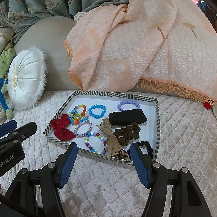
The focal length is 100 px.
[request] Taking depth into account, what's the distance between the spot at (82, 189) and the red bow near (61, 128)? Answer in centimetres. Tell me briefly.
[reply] Around 19.0 centimeters.
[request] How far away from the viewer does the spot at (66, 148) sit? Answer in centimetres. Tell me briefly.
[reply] It's roughly 26.6 centimeters from the lens.
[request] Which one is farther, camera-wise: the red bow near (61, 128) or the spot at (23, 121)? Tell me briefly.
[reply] The spot at (23, 121) is more distant.
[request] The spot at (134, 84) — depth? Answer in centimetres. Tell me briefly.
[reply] 38.2 centimeters from the camera.
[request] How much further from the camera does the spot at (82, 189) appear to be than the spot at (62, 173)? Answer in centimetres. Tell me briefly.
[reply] by 11.9 centimeters
